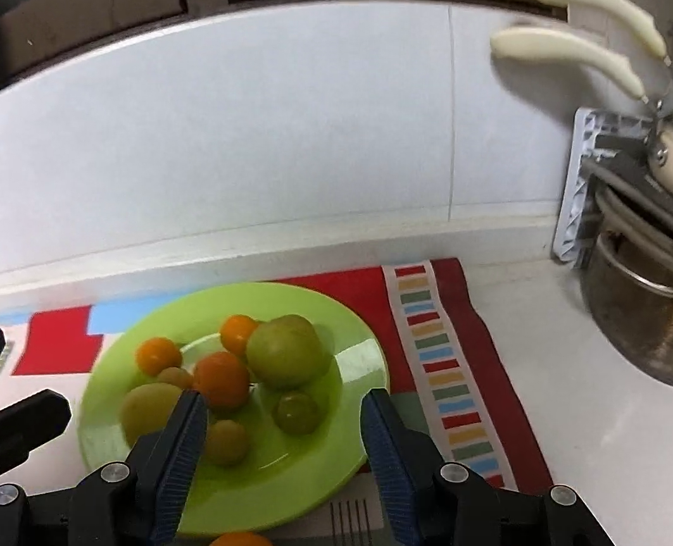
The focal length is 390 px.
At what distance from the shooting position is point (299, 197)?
335 mm

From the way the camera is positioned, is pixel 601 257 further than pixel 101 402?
Yes

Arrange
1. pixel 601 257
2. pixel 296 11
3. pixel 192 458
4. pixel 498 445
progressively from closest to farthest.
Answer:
pixel 192 458
pixel 498 445
pixel 296 11
pixel 601 257

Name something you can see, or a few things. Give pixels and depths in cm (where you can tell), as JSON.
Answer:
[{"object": "green plate", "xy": [328, 465], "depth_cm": 20.0}, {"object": "big yellow-green fruit", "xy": [149, 407], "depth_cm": 19.5}, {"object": "small dark green fruit", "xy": [296, 413], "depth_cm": 22.2}, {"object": "steel pot", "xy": [670, 326]}, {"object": "green pear-like fruit", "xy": [285, 352], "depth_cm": 24.2}]

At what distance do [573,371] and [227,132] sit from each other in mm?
336

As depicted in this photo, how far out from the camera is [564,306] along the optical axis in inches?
12.73

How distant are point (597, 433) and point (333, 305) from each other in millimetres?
228

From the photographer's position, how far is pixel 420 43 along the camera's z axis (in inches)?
10.68

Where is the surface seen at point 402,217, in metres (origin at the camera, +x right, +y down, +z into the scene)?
(0.062, -0.051, 0.360)

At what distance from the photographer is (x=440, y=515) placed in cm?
6.8

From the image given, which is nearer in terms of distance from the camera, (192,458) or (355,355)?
(192,458)

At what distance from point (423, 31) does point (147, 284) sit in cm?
33.3

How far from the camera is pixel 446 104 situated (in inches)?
11.92

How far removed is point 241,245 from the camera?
13.63 inches

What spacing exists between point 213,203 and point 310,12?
18.3cm

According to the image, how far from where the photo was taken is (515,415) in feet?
0.770

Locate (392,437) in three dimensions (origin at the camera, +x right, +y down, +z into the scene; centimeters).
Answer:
(1.5, 4.1, 9.2)

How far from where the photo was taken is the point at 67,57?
271 mm
